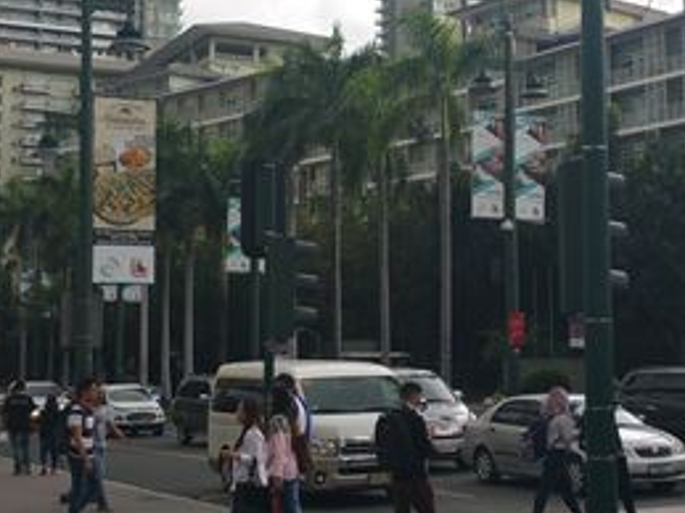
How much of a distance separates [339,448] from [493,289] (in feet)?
180

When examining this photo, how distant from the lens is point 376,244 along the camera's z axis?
77.6m

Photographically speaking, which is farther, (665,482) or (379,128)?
(379,128)

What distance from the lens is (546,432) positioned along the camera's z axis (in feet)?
57.1

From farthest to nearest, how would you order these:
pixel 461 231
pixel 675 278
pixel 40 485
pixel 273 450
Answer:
pixel 461 231
pixel 675 278
pixel 40 485
pixel 273 450

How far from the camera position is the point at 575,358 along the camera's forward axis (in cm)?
5765

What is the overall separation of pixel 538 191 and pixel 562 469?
1520 centimetres

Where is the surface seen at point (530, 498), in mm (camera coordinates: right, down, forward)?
(2612, 3357, 20737)

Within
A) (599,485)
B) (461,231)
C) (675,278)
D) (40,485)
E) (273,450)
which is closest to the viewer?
(599,485)

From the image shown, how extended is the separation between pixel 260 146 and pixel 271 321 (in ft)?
139

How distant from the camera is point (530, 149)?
3181cm

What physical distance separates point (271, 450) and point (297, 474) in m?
0.42

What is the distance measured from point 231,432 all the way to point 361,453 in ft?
9.74

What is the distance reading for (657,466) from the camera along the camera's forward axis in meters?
20.4

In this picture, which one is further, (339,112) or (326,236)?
(326,236)

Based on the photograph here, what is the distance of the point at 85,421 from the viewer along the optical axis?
57.1 ft

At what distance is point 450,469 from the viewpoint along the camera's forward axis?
25.8m

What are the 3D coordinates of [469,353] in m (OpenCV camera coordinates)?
(6.45, 4.88, 75.50)

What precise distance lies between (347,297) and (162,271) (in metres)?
9.91

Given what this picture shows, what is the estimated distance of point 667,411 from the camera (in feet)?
80.0

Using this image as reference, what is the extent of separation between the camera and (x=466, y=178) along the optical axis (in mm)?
73821

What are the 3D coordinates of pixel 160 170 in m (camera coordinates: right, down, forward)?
(-8.71, -4.12, 71.55)

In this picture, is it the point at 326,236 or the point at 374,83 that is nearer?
the point at 374,83
